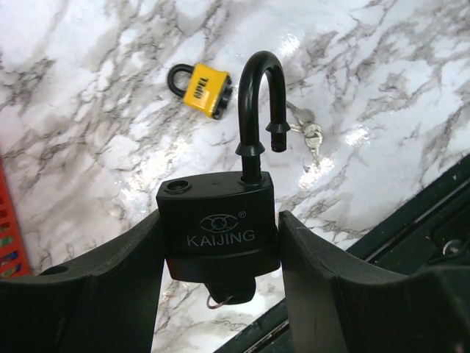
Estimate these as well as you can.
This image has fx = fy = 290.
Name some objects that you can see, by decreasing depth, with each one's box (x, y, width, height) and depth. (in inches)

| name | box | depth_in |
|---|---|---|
| silver key | [286, 101, 37, 65] | 12.8 |
| red plastic basket | [0, 164, 30, 115] | 12.0 |
| yellow padlock | [167, 63, 65, 57] | 11.4 |

